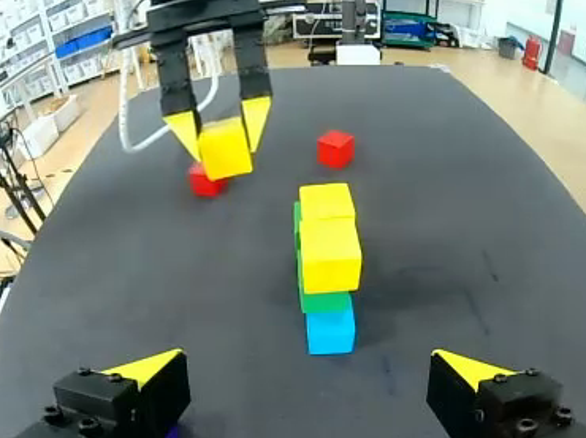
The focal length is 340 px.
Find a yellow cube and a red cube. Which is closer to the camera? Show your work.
Yellow cube: pixel (330, 241), depth ~ 17.5 cm
Red cube: pixel (336, 147), depth ~ 35.4 cm
Comparison: 17.5 < 35.4
Answer: yellow cube
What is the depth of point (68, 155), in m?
1.981
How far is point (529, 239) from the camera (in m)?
0.287
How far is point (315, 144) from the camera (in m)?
0.404
